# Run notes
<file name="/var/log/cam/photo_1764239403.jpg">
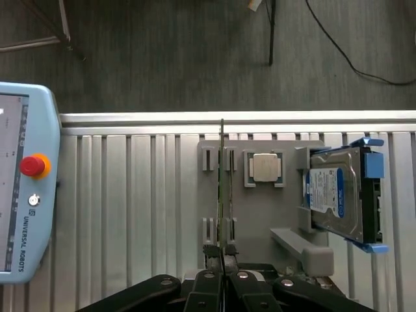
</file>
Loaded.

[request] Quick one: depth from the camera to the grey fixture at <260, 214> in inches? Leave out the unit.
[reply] 16.0
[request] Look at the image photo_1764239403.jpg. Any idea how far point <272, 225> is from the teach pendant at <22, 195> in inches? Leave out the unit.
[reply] 15.0
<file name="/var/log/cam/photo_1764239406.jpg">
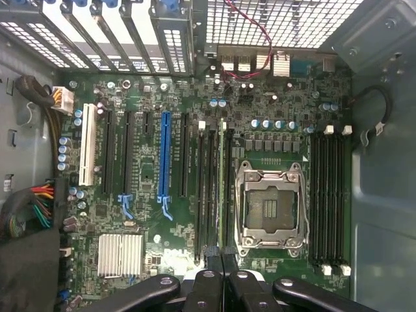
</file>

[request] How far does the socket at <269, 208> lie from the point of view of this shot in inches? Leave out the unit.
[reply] 10.9
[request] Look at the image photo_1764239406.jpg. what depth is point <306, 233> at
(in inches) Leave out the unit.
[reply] 10.9
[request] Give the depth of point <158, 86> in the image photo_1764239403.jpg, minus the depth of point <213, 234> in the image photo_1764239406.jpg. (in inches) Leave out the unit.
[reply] 39.0
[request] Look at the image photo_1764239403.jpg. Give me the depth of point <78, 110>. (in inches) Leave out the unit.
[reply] 48.7
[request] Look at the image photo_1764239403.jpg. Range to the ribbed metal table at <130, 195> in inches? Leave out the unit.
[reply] 16.2
